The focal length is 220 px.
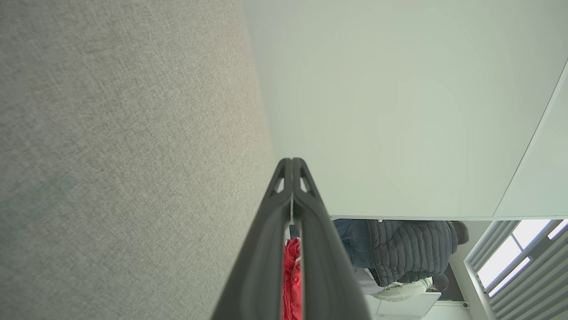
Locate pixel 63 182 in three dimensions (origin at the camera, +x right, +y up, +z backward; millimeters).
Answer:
(-113, -15, -107)

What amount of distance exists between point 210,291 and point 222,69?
239 millimetres

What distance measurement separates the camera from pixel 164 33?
6.37 inches

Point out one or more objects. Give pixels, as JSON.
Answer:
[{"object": "dark padded jacket", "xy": [408, 248]}]

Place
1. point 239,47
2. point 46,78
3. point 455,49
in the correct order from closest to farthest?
1. point 46,78
2. point 239,47
3. point 455,49

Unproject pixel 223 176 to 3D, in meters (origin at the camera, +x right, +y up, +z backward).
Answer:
(-0.066, -0.026, -0.242)

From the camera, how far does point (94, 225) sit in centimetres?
12.2

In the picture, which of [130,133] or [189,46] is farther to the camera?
[189,46]

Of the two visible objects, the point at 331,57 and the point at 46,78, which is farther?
the point at 331,57

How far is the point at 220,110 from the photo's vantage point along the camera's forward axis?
0.776 feet

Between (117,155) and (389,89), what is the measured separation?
1.948 feet

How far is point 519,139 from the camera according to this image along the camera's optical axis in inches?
22.78

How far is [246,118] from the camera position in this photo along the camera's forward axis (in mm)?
302

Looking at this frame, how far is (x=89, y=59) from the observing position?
0.11 meters

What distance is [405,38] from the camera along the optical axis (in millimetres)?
495

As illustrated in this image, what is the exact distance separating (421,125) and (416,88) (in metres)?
0.11

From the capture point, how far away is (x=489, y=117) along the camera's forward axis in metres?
0.54
